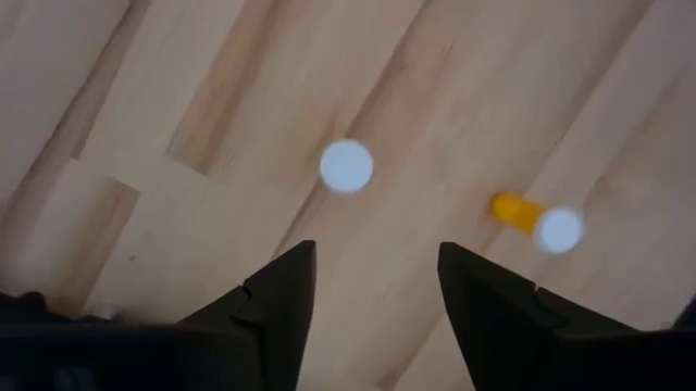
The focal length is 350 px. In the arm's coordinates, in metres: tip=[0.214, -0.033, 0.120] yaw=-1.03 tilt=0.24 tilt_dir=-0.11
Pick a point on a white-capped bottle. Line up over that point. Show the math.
White-capped bottle: pixel (346, 166)
Spot straight below the gripper: (336, 195)
Error right in the picture ≈ -0.001 m
Error up in the picture ≈ 0.024 m
Picture right, in the arm's axes = (cos(yaw), sin(yaw)) = (cos(-1.03), sin(-1.03)) = (0.515, -0.857)
Picture up, in the arm's axes = (-sin(yaw), cos(yaw)) = (0.857, 0.515)
Move = error right × picture right + error up × picture up = -0.001 × (0.515, -0.857) + 0.024 × (0.857, 0.515) = (0.020, 0.013) m
Goal = tip + move = (0.214, -0.033) + (0.020, 0.013) = (0.234, -0.020) m
Distance to move = √(0.020² + 0.013²) = 0.024 m
Lined up already (within 0.02 m)? 0.024 ≥ 0.02, so no
